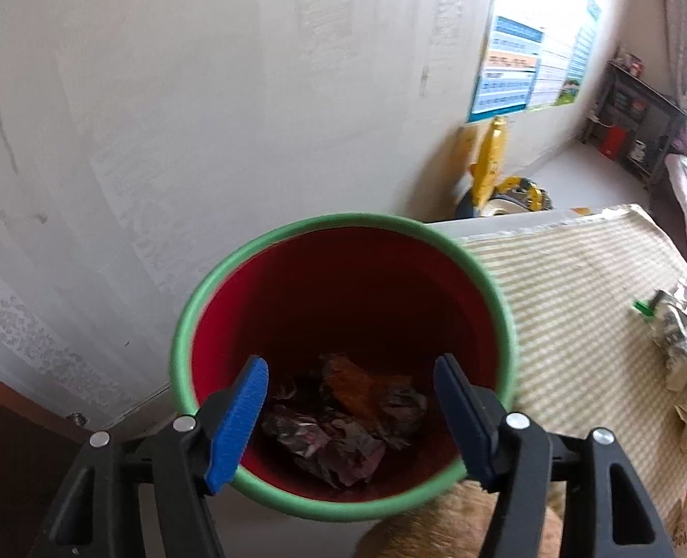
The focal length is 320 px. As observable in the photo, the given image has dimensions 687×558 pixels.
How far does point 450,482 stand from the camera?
148mm

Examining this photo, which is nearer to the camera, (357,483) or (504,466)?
(504,466)

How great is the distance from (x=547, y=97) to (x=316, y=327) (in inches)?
46.64

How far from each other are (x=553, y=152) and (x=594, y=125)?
0.875 metres

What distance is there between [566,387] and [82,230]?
512 mm

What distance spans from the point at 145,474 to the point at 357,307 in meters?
0.293

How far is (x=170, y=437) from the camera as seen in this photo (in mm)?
66

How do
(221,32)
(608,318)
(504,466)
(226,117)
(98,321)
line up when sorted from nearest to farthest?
(504,466) → (221,32) → (608,318) → (226,117) → (98,321)

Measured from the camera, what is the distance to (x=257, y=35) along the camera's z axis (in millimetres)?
256

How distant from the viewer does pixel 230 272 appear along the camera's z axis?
24.9 centimetres

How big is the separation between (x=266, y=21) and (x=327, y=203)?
0.322 meters

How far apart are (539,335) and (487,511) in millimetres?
164

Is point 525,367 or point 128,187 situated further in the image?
point 128,187

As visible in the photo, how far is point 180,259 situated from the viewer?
0.396 metres

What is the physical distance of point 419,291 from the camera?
11.52 inches

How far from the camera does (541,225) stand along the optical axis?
0.334m

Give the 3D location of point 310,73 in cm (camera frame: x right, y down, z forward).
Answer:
(-4.3, -25.7, 33.3)

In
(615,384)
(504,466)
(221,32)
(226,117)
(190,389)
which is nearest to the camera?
(504,466)

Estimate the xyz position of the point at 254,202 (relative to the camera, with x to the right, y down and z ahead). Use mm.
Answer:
(-125, -107, 424)

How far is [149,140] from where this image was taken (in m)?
0.264

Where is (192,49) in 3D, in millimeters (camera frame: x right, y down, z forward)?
(-152, -227, 225)

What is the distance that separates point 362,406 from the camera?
361 millimetres

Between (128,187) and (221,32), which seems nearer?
(221,32)
